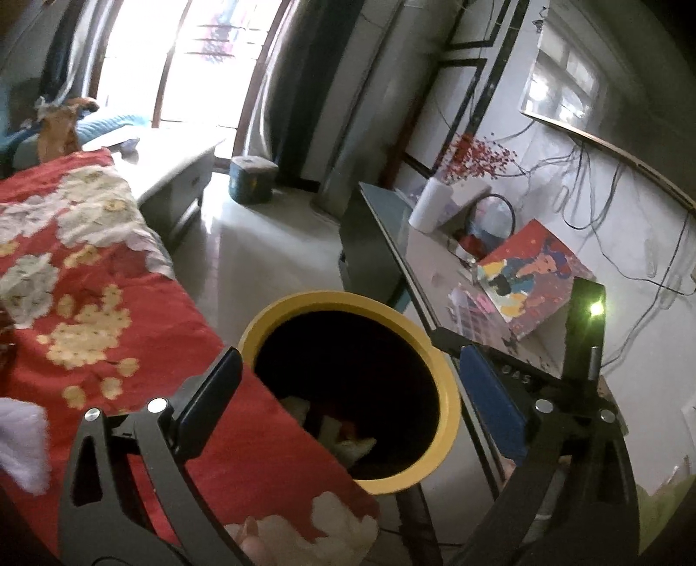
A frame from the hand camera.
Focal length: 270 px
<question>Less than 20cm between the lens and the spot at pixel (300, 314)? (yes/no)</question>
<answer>no</answer>
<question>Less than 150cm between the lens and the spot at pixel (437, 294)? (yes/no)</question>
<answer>yes</answer>
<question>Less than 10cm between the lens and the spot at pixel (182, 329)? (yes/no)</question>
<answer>no</answer>
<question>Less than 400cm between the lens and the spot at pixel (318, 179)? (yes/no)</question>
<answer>yes</answer>
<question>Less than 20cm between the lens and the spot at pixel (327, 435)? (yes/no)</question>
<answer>no</answer>
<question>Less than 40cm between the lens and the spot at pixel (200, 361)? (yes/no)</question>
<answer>yes</answer>
